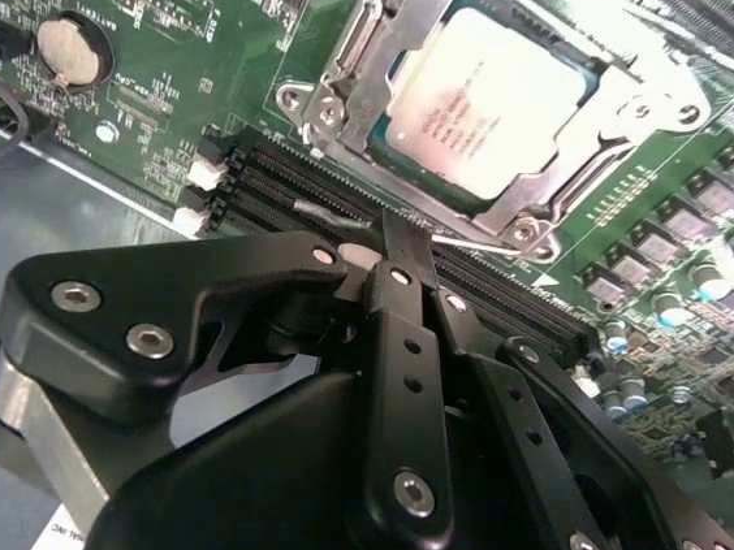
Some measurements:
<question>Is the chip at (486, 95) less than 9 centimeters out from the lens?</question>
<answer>No.</answer>
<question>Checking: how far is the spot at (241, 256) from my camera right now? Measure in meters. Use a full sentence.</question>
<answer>From where the picture was taken, the spot at (241, 256) is about 0.099 meters away.</answer>
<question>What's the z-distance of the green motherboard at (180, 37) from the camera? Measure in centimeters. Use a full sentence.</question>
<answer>The distance between the lens and the green motherboard at (180, 37) is 15.1 centimeters.</answer>
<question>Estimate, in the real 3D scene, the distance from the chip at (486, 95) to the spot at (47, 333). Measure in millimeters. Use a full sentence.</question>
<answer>The chip at (486, 95) and the spot at (47, 333) sit about 116 millimeters from each other.</answer>
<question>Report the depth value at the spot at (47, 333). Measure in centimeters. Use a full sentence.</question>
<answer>Relative to the camera, the spot at (47, 333) sits at a depth of 6.6 centimeters.</answer>
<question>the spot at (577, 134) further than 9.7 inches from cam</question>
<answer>No.</answer>
